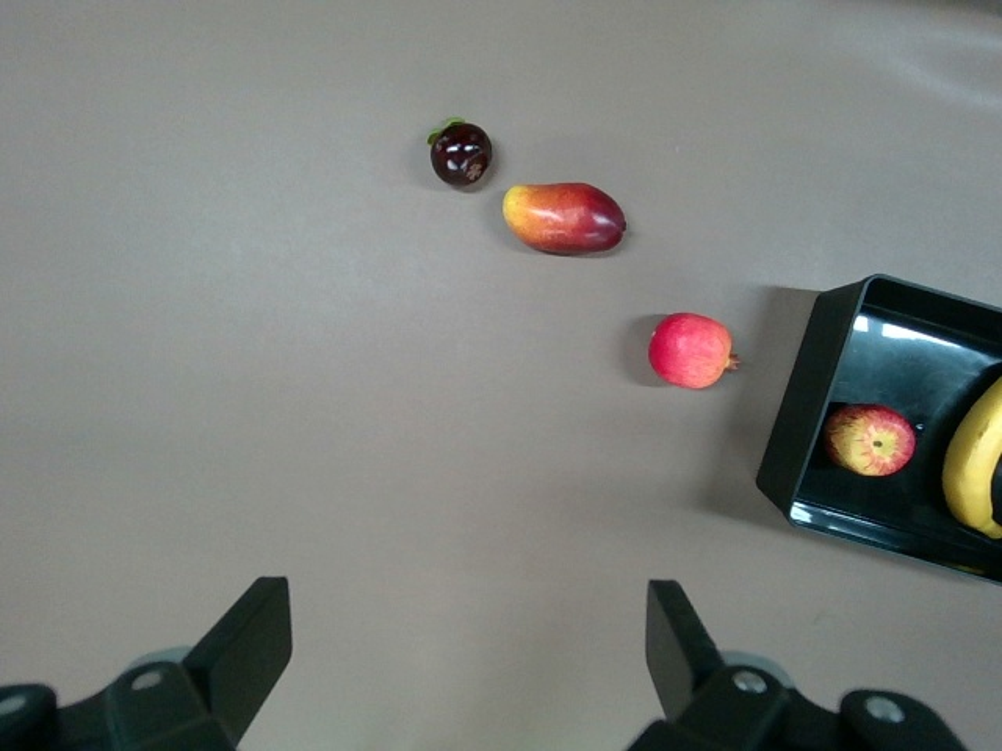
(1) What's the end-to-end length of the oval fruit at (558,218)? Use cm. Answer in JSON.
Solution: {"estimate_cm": 11.4}
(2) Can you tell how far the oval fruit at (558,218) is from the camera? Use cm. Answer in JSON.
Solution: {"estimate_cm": 58.1}
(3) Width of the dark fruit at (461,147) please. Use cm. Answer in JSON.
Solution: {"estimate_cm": 6.0}
